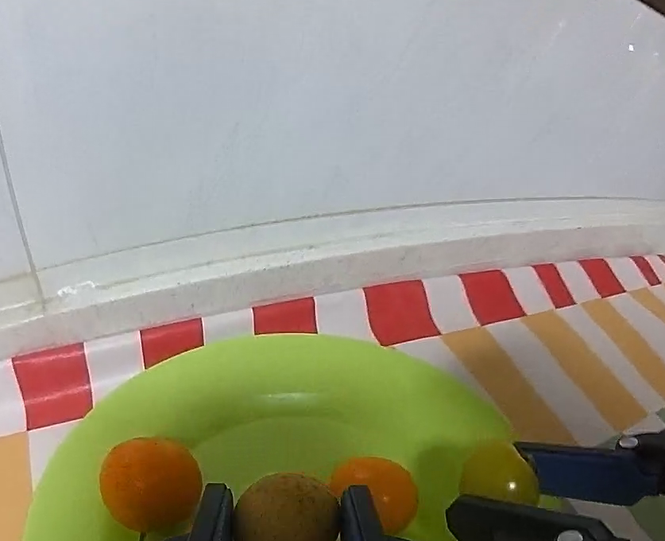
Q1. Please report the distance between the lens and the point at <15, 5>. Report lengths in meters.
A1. 0.16 m.

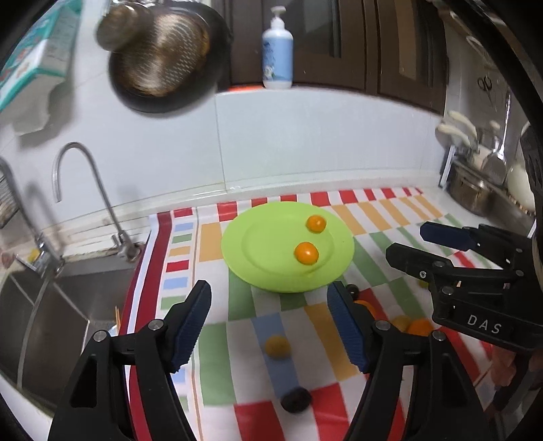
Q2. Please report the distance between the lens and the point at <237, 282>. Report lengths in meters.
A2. 0.30 m.

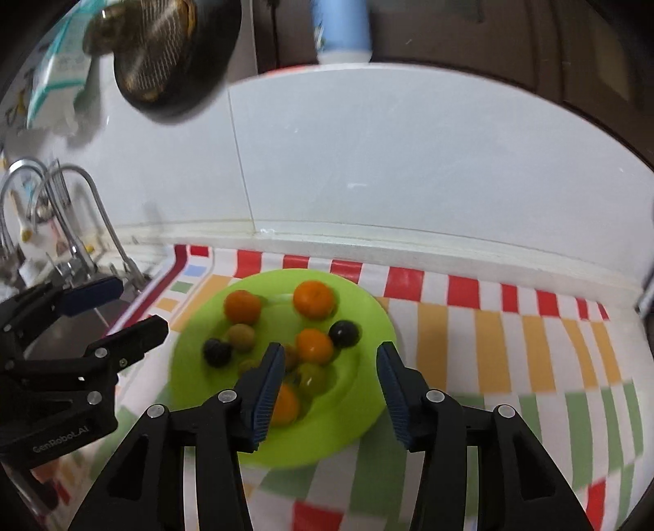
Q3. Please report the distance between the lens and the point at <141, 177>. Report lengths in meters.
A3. 0.31 m.

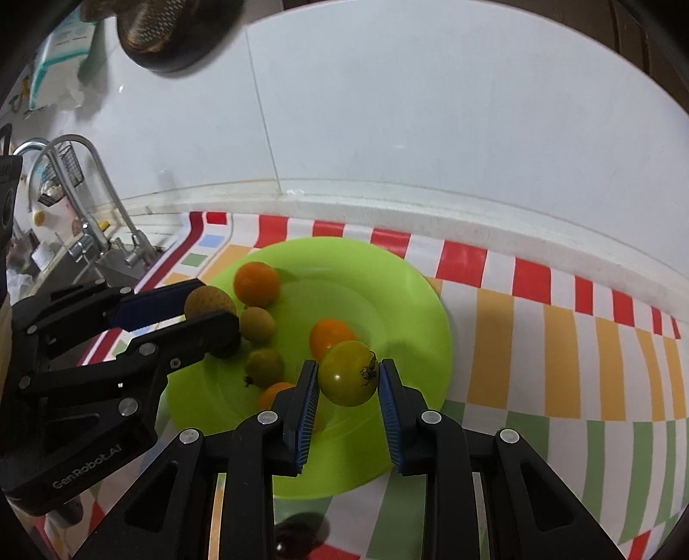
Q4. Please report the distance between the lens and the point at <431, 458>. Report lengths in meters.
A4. 0.06 m.

